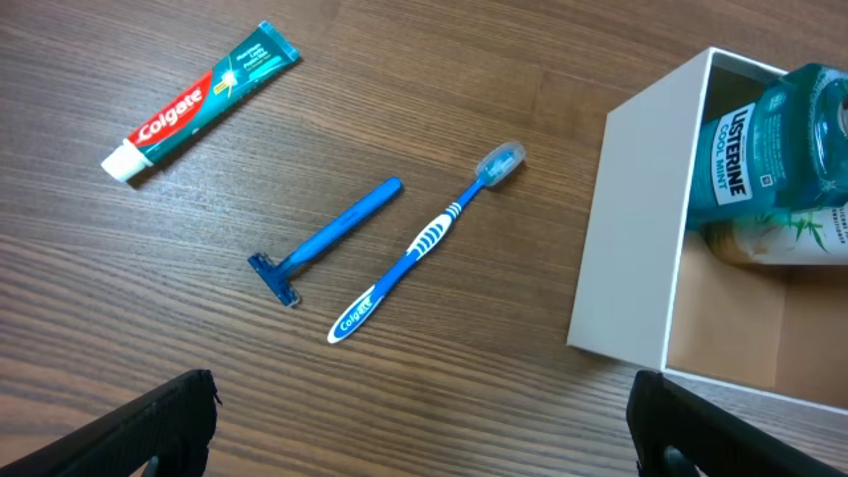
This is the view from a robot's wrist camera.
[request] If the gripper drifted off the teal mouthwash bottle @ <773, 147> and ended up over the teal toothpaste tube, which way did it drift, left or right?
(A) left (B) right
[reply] (A) left
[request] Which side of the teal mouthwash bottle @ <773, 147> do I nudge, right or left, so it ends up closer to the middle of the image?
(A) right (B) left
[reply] (A) right
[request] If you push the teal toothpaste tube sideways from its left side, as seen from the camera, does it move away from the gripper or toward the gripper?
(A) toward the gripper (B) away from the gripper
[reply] (A) toward the gripper
